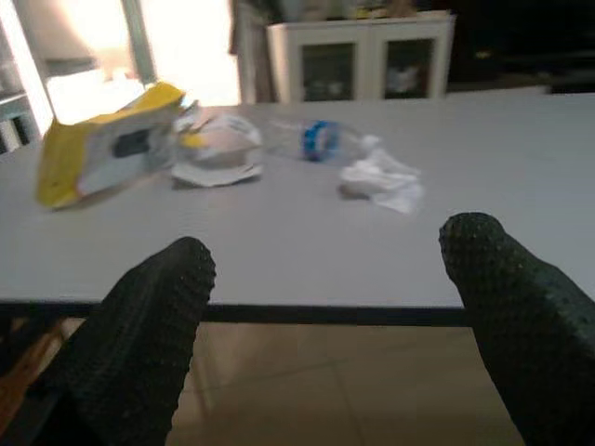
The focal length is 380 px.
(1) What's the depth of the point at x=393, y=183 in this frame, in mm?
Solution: The point at x=393, y=183 sits about 334 mm away.
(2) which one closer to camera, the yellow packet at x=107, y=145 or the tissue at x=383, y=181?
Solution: That's the tissue.
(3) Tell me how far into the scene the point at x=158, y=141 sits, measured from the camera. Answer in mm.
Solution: I'd say 453 mm.
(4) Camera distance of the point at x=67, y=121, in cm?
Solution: 31.6 cm.
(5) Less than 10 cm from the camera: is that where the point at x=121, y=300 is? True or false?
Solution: true
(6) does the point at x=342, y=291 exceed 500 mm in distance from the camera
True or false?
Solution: false
